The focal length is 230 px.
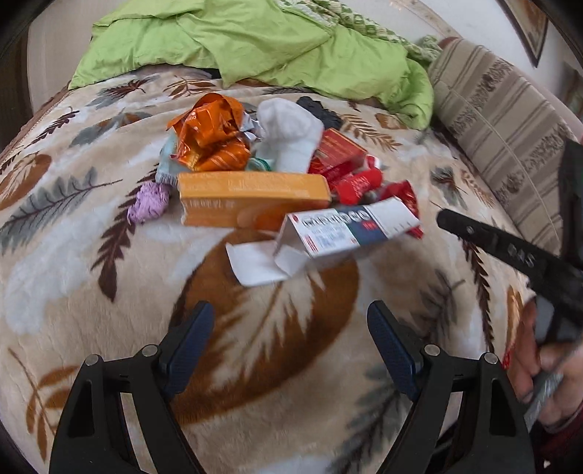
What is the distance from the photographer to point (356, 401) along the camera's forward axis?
0.352 feet

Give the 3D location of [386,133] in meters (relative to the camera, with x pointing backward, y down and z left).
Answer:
(-0.420, -0.224, -0.203)

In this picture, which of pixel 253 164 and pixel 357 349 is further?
pixel 253 164

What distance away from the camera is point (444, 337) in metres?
0.150

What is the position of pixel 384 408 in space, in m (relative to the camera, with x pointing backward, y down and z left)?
(-0.106, 0.111, -0.061)

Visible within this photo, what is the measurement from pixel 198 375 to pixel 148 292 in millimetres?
59

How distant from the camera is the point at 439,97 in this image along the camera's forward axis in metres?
0.531

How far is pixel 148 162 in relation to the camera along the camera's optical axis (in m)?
0.188

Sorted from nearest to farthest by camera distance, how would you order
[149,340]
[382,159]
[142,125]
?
[149,340] < [142,125] < [382,159]

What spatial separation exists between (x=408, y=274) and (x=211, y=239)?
0.169 metres

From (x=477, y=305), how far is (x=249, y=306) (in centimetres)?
24.4

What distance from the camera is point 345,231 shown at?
5.77 inches

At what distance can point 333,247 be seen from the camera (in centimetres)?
13.5

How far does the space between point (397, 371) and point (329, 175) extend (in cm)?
17.4

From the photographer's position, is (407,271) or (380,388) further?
(407,271)

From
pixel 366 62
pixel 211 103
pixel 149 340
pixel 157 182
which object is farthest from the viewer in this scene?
pixel 366 62

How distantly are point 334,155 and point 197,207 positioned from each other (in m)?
0.142

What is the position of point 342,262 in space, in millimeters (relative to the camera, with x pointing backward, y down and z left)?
(-173, 20, -40)

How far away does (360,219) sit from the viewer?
0.521 feet

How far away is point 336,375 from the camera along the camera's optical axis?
116 mm

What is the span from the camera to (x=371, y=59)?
0.465 m

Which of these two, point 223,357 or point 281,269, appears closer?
point 223,357

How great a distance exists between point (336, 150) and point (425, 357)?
7.94 inches
